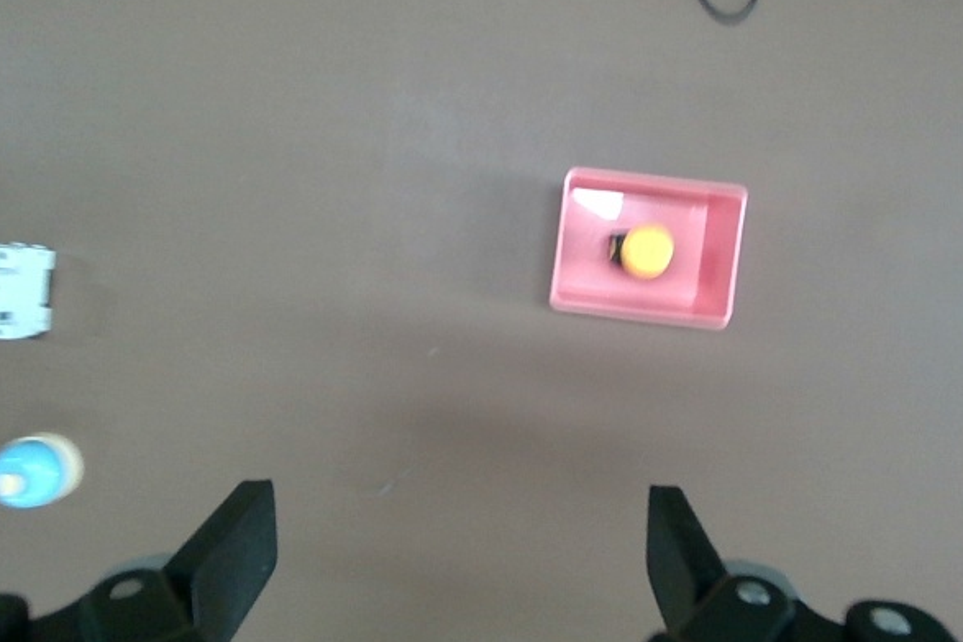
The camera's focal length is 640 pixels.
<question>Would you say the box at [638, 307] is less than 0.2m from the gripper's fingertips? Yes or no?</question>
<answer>no</answer>
